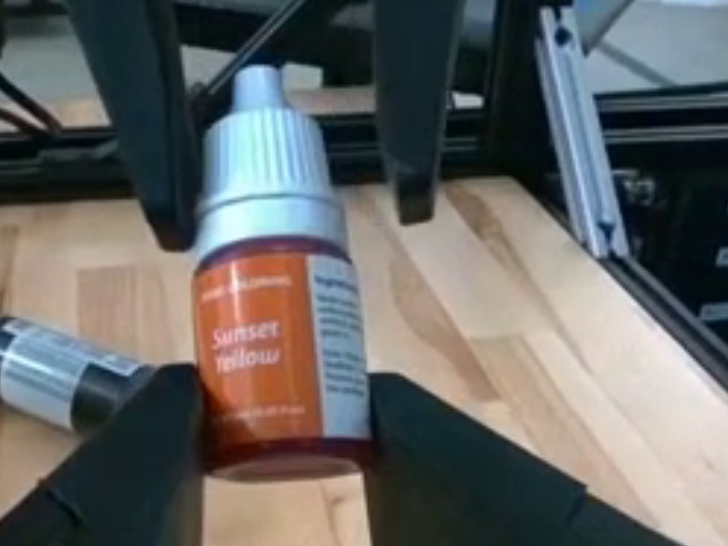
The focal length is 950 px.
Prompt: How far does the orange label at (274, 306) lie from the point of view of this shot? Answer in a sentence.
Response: From the viewpoint of this photo, the orange label at (274, 306) is 9.7 cm away.

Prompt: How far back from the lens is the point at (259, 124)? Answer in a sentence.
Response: The point at (259, 124) sits 10.8 cm from the camera.

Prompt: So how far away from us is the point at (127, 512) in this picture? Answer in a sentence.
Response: In camera coordinates, the point at (127, 512) has a depth of 7.0 cm.

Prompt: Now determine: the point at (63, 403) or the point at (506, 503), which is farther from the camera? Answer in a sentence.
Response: Ranking the point at (63, 403) and the point at (506, 503) by depth, the farther comes out as the point at (63, 403).

